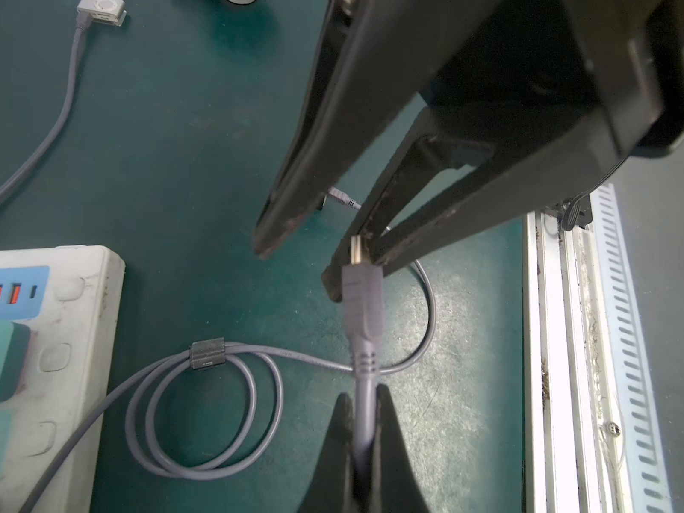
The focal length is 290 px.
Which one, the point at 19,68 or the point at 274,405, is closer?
the point at 274,405

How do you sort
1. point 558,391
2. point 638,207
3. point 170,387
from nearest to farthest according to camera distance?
point 170,387
point 558,391
point 638,207

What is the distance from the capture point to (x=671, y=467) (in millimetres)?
255

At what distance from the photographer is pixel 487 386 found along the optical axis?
10.04 inches

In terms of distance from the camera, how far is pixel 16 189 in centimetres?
25.1

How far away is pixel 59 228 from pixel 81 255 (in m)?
0.06

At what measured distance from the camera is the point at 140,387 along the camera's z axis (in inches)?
7.55

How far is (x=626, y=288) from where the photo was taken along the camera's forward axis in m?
0.32

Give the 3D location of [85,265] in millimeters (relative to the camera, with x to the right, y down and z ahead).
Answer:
(-181, 6, 209)

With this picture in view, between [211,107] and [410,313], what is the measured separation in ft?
0.96

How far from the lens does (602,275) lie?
316mm

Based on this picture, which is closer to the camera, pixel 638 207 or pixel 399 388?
pixel 399 388

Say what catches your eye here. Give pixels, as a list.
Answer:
- grey cable (361,426)

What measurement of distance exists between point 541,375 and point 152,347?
1.101 feet

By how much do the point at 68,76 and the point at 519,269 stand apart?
510 millimetres

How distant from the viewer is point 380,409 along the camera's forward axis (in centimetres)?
8.4

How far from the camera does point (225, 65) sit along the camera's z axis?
34.2cm

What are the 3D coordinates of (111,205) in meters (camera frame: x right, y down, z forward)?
(-0.203, -0.043, 0.259)
